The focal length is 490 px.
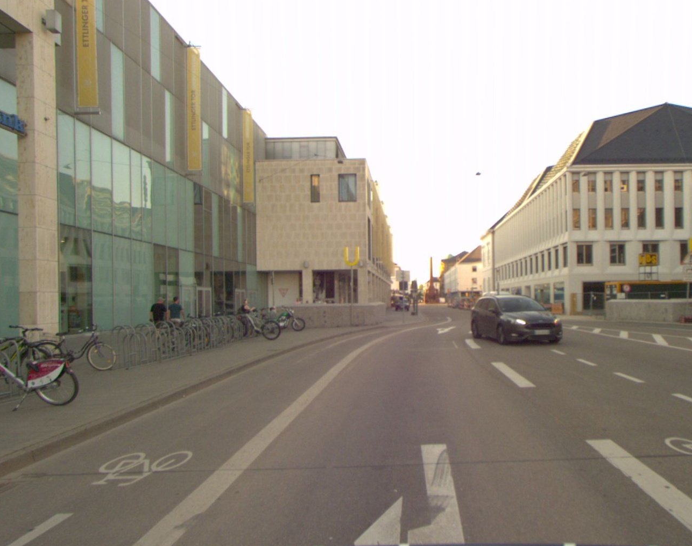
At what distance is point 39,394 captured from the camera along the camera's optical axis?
7375 millimetres

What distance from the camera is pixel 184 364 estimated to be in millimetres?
12897

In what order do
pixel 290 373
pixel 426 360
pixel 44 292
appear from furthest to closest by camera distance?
pixel 44 292 → pixel 426 360 → pixel 290 373

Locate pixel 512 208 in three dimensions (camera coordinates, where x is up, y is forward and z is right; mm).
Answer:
(9794, 72382, 25526)

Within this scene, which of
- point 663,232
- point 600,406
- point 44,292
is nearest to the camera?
point 600,406

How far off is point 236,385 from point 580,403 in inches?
254

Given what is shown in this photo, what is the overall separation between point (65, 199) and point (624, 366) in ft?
69.3

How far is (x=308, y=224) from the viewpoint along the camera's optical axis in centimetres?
4466

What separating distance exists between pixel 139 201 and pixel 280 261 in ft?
62.7

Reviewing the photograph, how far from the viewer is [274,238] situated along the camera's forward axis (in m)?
45.0

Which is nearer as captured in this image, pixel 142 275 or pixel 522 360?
pixel 522 360

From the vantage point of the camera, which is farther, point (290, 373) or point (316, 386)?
point (290, 373)

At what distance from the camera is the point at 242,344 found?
1849 cm

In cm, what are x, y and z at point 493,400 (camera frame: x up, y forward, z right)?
(-196, 723, 229)

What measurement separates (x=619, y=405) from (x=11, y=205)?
19.9 meters

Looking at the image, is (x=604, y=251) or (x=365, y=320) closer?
(x=365, y=320)

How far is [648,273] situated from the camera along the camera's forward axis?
4042cm

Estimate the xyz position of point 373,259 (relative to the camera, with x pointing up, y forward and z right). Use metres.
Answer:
(1.23, 48.65, 2.97)

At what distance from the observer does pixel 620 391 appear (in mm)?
7199

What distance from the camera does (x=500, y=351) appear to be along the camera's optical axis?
1315cm

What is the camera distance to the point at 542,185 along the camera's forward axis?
53.3 metres

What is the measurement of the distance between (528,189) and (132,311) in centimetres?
5694

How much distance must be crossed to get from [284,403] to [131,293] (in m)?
19.9
